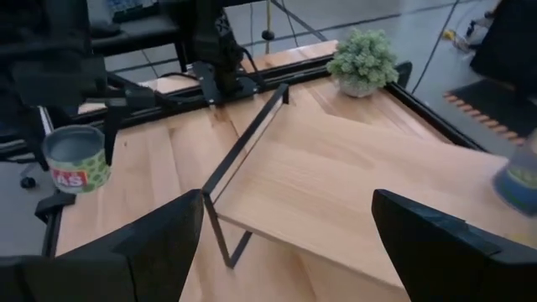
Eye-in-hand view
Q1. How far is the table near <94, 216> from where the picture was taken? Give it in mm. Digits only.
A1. 453

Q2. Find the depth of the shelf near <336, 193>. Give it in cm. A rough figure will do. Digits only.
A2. 29

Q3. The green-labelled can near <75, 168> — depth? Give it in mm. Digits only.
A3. 312

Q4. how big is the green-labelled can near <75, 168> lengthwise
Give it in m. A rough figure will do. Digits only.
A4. 0.08

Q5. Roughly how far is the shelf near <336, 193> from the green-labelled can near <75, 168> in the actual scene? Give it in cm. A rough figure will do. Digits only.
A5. 30

